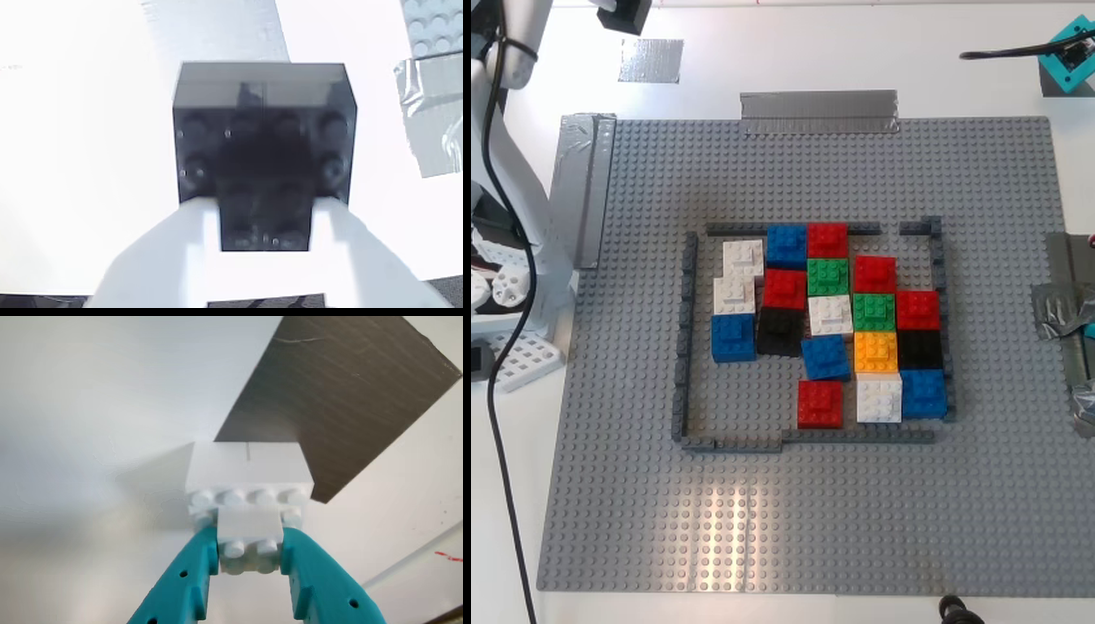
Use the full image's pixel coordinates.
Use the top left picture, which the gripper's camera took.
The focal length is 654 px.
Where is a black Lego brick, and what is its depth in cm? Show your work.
Pixel: (264, 143)
Opposite edges: (176, 156), (352, 156)
Size in pixels = 352 − 176 = 176 px
Real size ≈ 3.1 cm
Depth = focal length × real size ÷ size in pixels = 654 × 3.1 ÷ 176 = 11.5 cm
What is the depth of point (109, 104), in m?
0.267
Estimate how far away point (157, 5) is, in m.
0.242
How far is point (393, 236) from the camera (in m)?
0.260
